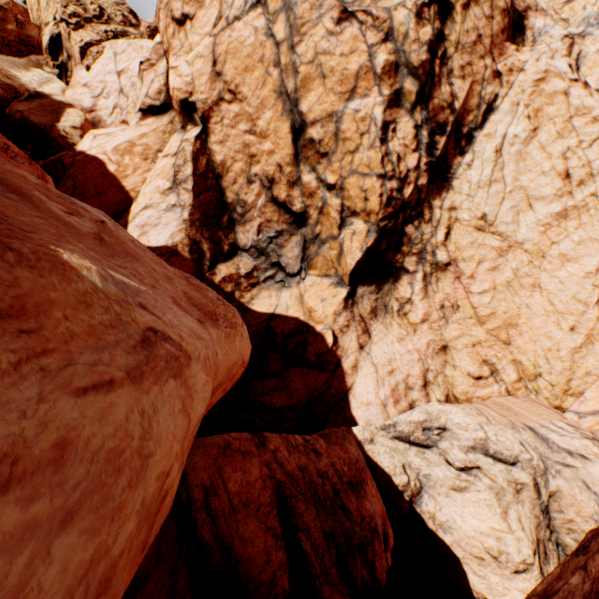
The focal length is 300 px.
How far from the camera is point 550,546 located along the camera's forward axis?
10.5m

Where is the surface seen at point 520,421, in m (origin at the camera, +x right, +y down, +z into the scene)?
(8.85, 4.88, 11.97)

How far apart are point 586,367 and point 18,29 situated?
223 ft

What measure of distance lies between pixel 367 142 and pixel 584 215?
12014mm

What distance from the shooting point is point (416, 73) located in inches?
543

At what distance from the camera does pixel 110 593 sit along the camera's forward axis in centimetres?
207

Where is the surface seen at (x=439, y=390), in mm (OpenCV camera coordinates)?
(7015, 4575, 15016)

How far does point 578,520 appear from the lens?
10008mm

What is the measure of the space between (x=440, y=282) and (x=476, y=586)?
40.3 ft

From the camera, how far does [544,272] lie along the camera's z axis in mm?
15508

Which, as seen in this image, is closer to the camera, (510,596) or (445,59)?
(510,596)

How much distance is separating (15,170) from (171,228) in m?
12.1

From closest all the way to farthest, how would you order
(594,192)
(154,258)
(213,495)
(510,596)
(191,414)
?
(191,414)
(154,258)
(213,495)
(510,596)
(594,192)

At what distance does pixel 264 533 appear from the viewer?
7348 millimetres

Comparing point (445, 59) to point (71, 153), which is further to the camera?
point (71, 153)

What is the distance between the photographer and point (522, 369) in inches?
593

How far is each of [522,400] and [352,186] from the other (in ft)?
41.7

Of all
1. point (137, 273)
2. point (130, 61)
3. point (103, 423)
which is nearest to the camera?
point (103, 423)

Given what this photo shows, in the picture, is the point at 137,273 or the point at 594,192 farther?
the point at 594,192

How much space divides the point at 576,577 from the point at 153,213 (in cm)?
1827

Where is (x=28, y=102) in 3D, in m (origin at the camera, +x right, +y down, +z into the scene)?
(-28.38, -20.64, 31.38)

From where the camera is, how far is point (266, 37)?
1470 centimetres

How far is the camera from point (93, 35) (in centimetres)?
3334
